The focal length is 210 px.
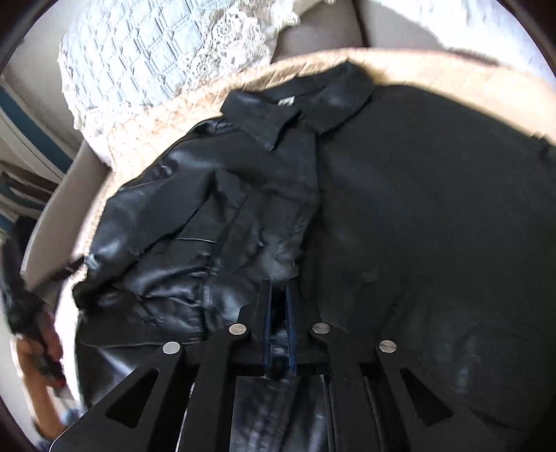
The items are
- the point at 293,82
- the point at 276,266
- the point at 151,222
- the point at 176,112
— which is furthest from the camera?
the point at 176,112

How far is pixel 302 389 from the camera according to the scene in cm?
11.0

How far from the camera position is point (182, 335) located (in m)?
0.15

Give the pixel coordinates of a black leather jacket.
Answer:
(243, 216)

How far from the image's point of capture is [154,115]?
0.32 meters

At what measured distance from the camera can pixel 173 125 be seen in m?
0.31

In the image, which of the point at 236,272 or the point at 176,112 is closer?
the point at 236,272

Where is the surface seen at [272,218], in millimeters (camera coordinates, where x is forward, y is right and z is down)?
(180, -3, -13)

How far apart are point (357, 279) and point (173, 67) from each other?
0.38 meters

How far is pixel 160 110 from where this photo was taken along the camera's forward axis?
31.0 cm

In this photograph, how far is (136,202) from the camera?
200 mm

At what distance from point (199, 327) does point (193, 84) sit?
13.08 inches

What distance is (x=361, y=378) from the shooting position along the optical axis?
5.0 cm

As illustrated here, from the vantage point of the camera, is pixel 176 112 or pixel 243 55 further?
pixel 176 112

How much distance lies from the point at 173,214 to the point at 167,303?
9.1 cm

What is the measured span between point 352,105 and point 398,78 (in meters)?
0.09

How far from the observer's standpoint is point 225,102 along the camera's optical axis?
26.1cm

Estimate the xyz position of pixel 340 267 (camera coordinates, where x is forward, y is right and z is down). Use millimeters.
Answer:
(150, 47, 25)
